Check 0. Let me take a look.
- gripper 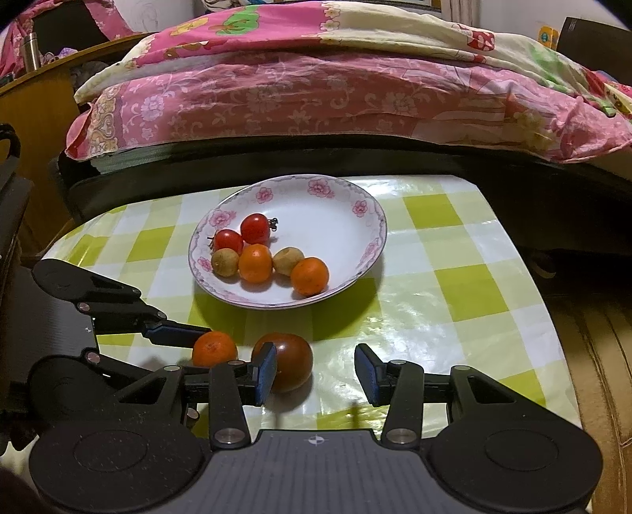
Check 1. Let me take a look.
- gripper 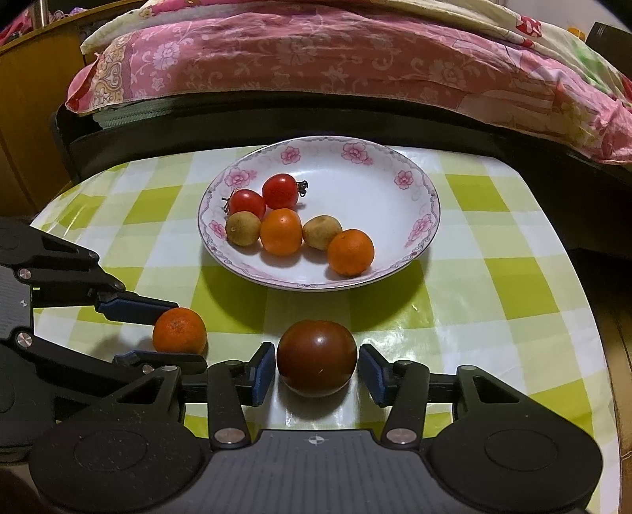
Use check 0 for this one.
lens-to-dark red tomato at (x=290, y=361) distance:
17 cm
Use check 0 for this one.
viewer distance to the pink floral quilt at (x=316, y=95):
30 cm
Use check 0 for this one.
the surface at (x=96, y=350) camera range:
12 cm
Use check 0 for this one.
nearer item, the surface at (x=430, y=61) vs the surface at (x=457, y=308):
the surface at (x=457, y=308)
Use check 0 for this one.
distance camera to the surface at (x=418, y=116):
30 cm
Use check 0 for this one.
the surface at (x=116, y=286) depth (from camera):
17 cm
